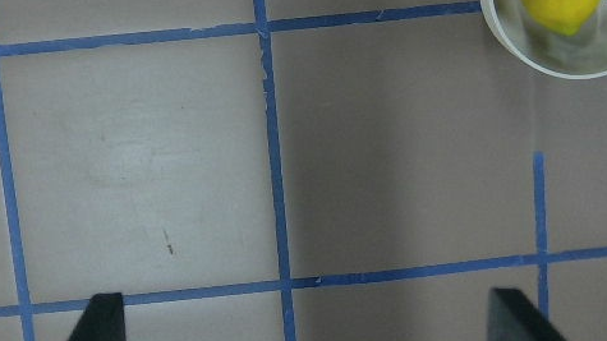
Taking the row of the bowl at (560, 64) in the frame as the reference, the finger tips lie below it.
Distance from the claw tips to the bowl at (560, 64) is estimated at 41 cm.
